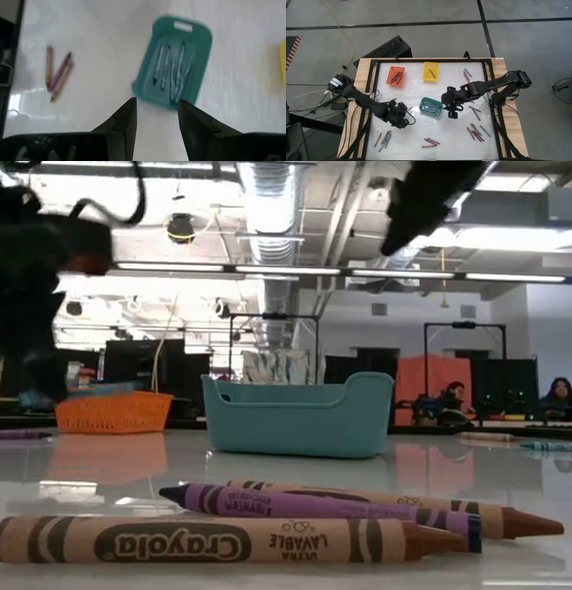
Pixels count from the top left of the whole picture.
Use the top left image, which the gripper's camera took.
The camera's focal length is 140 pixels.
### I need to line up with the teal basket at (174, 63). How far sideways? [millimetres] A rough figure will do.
right: 47

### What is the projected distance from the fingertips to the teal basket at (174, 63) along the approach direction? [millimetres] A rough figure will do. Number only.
187

